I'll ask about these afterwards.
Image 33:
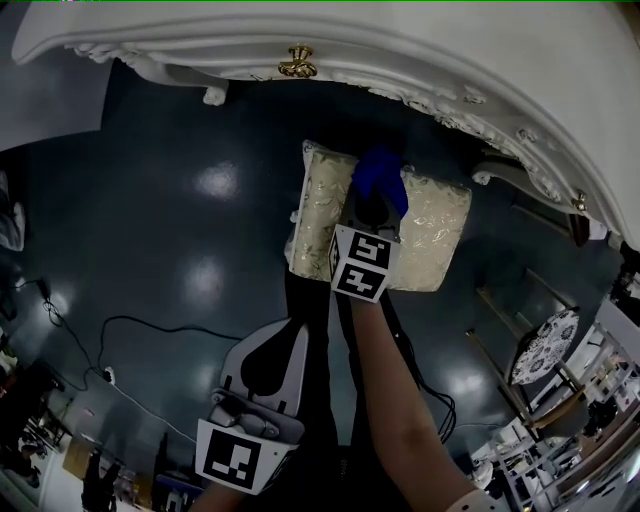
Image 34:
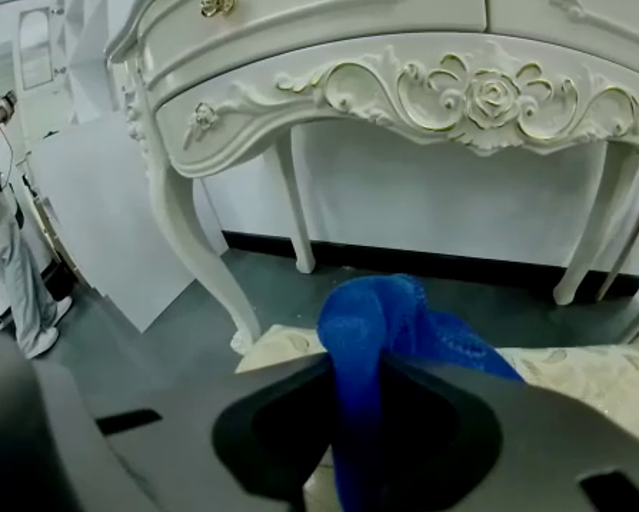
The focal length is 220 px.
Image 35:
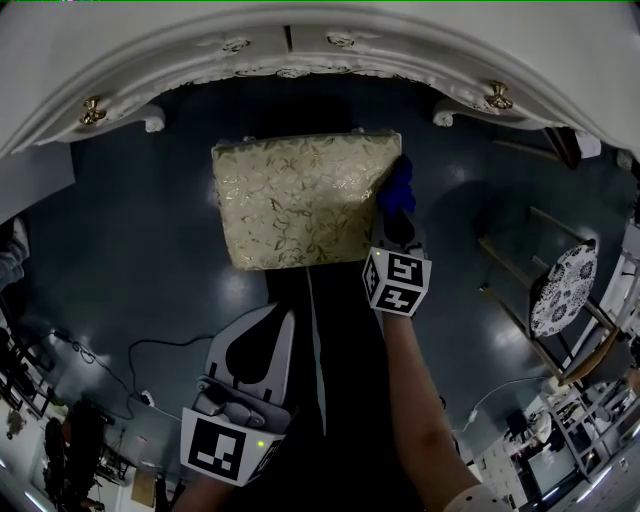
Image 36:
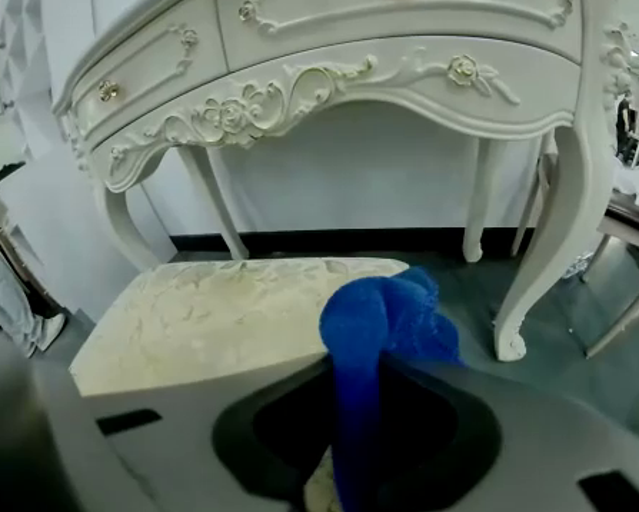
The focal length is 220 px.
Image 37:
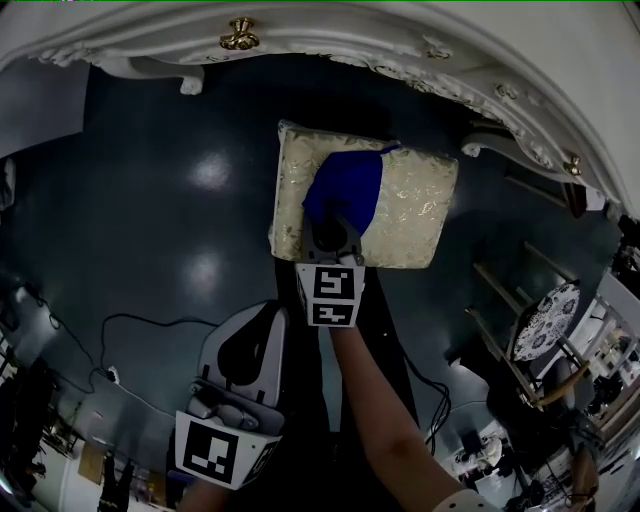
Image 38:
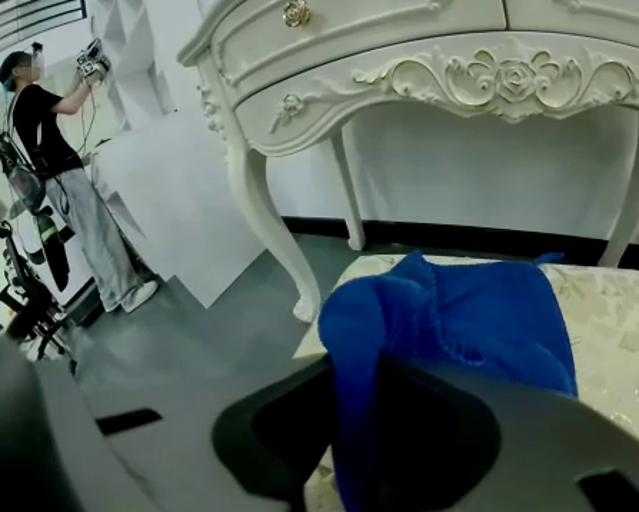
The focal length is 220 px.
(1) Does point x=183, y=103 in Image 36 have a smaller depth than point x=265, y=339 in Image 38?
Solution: Yes.
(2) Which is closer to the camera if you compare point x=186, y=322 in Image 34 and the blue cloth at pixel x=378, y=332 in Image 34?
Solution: blue cloth at pixel x=378, y=332 in Image 34
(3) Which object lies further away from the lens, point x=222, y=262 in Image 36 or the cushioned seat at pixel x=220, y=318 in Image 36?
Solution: point x=222, y=262 in Image 36
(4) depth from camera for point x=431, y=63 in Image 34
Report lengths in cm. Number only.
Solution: 9.9
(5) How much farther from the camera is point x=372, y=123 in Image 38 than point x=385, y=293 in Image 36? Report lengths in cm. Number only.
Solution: 48.8
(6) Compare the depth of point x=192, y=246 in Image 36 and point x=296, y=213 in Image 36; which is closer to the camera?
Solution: point x=296, y=213 in Image 36
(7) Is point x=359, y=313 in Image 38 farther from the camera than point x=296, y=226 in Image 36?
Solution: No.
